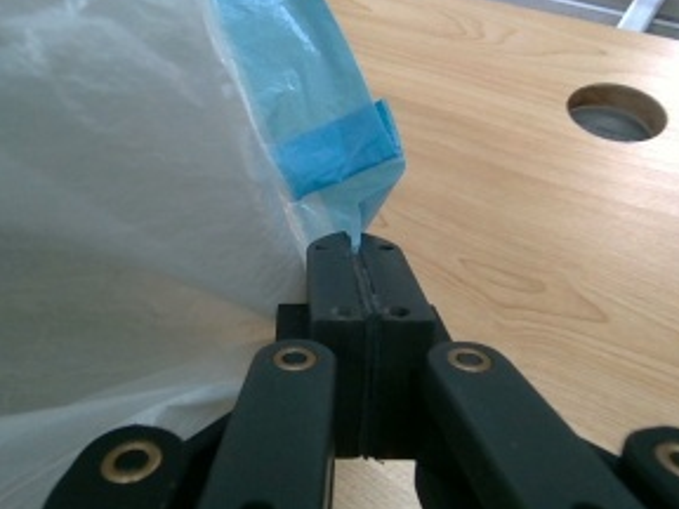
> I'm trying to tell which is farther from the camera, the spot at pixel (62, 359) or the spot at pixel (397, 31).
The spot at pixel (397, 31).
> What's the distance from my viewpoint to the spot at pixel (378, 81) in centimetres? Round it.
31 centimetres.
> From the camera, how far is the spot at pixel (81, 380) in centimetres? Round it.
18 centimetres.
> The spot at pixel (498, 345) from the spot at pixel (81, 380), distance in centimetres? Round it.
16 centimetres.
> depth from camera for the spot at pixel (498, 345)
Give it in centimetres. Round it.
21 centimetres.
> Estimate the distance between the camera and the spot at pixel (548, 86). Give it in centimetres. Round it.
30 centimetres.
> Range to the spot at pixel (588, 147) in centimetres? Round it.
27 centimetres.
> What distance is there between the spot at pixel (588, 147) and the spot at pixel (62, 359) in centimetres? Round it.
26 centimetres.
